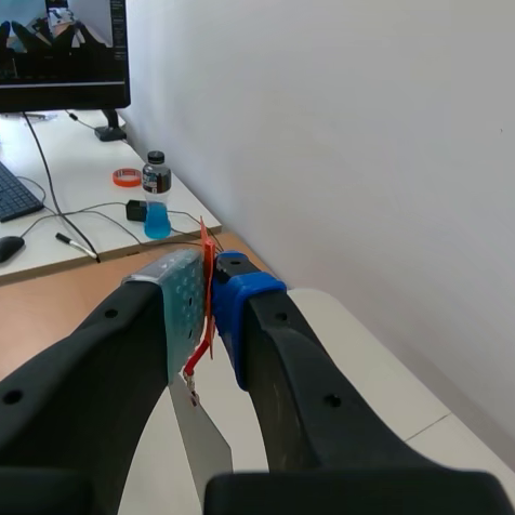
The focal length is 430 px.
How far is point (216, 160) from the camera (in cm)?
116.0
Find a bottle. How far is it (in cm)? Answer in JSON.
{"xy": [155, 173], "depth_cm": 98.4}
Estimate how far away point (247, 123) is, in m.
1.00
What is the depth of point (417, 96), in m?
0.61
